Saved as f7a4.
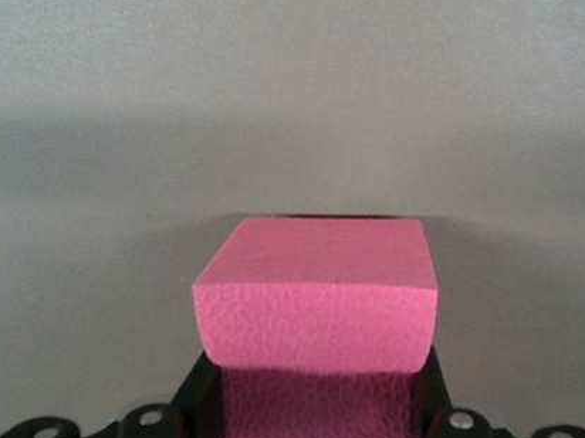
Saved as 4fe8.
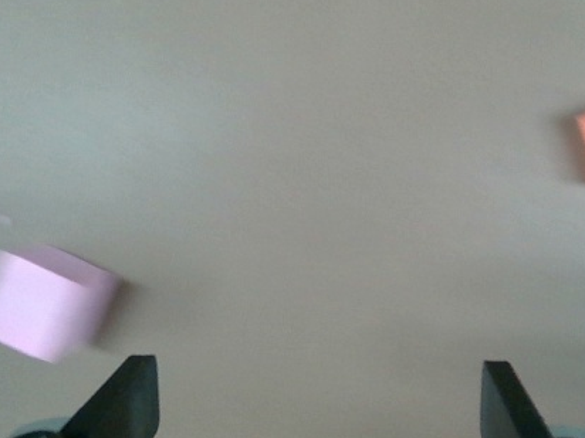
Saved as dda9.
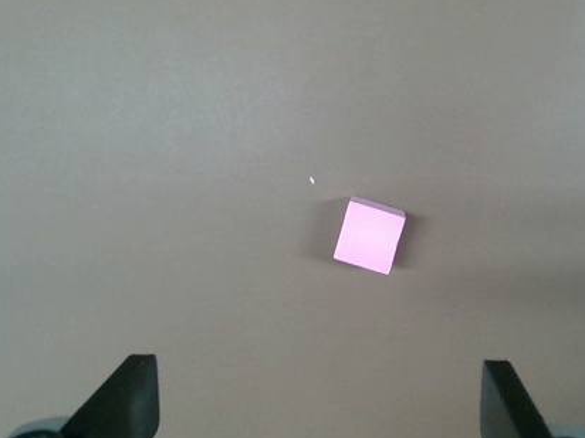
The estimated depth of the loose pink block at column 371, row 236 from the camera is 563 mm.
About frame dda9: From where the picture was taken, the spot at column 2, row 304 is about 695 mm away.
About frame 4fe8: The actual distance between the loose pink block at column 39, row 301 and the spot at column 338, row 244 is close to 231 mm.
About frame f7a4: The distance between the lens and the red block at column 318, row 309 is 137 mm.
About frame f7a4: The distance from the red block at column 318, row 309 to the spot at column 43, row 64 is 142 mm.
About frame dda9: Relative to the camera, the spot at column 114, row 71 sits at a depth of 640 mm.
